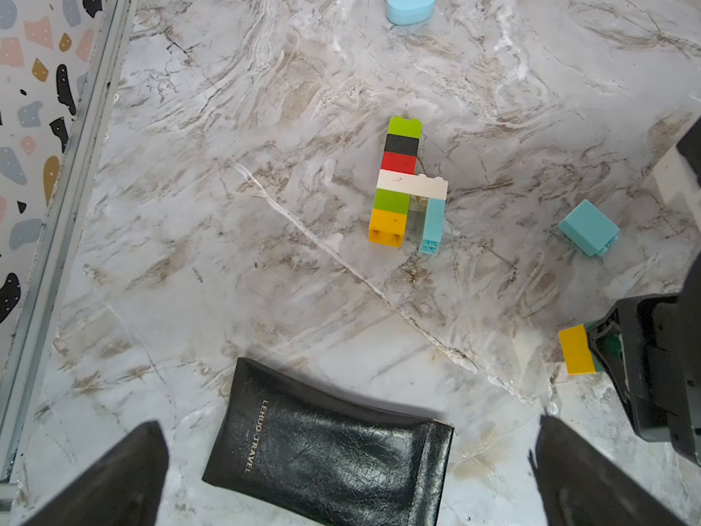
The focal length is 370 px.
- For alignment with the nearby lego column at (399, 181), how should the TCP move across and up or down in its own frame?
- 4.6 cm right, then 3.3 cm down
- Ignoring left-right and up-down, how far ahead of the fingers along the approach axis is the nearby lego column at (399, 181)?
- ~26.4 cm
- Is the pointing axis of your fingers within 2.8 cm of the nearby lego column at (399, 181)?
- no
